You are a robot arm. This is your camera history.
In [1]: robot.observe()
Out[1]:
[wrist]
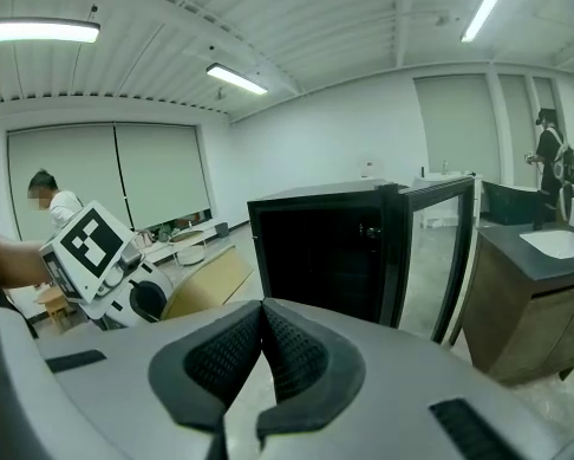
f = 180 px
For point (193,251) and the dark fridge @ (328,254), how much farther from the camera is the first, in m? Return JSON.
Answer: {"result_m": 2.04}
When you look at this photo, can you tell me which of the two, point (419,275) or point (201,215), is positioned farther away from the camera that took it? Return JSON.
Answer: {"result": "point (201,215)"}
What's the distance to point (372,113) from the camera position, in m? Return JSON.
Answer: {"result_m": 2.69}
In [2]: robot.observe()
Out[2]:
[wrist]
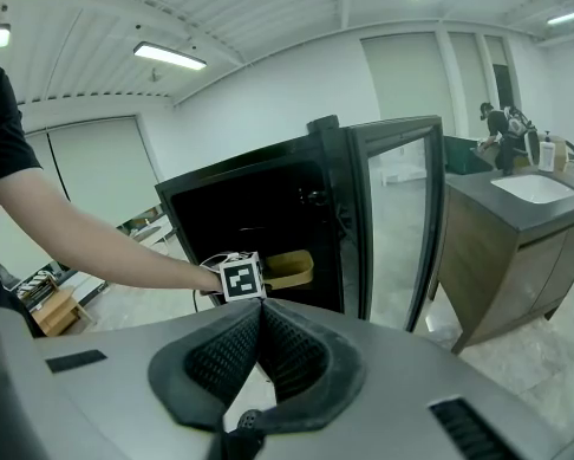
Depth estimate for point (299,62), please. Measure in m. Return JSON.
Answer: {"result_m": 2.35}
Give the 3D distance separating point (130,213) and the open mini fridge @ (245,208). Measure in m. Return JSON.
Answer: {"result_m": 3.42}
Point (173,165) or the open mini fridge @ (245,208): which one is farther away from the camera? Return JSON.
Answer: {"result": "point (173,165)"}
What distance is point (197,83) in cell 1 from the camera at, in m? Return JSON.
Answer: {"result_m": 2.12}
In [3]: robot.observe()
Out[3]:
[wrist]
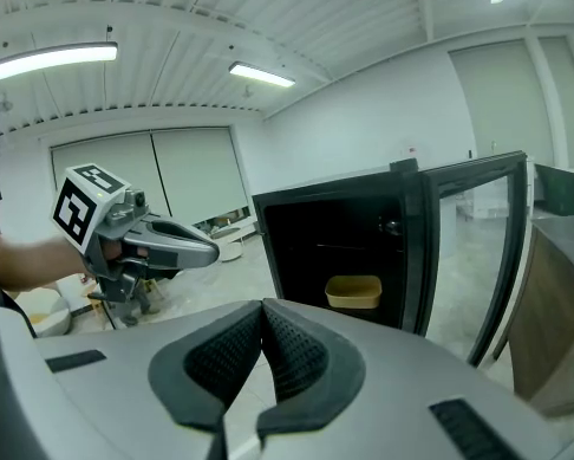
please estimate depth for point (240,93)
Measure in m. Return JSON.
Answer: {"result_m": 2.79}
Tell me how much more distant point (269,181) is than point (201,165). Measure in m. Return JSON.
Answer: {"result_m": 1.07}
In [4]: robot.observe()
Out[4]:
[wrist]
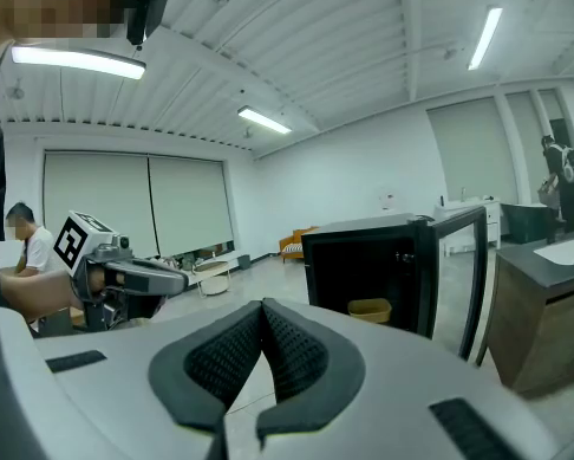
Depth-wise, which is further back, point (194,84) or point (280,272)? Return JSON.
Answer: {"result": "point (280,272)"}
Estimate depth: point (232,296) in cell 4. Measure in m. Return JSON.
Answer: {"result_m": 2.63}
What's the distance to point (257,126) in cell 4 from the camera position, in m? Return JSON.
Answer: {"result_m": 3.14}
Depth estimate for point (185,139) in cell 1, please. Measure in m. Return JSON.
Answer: {"result_m": 3.09}
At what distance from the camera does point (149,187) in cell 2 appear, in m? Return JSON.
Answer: {"result_m": 2.85}
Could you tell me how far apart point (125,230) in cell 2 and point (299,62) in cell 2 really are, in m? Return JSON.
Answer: {"result_m": 4.36}
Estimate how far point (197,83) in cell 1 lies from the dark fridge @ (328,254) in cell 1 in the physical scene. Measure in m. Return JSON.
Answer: {"result_m": 3.30}
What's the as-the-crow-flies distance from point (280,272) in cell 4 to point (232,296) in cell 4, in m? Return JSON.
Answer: {"result_m": 1.11}
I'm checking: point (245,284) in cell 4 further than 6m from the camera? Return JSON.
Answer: {"result": false}
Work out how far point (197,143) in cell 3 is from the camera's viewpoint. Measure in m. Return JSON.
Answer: {"result_m": 3.05}
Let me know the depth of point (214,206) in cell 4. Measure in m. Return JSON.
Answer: {"result_m": 3.68}
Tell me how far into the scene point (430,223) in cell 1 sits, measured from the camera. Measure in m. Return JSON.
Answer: {"result_m": 2.57}
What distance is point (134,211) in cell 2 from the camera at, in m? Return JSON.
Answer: {"result_m": 2.57}
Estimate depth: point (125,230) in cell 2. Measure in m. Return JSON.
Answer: {"result_m": 2.48}
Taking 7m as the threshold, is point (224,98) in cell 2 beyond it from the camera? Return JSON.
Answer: {"result": false}
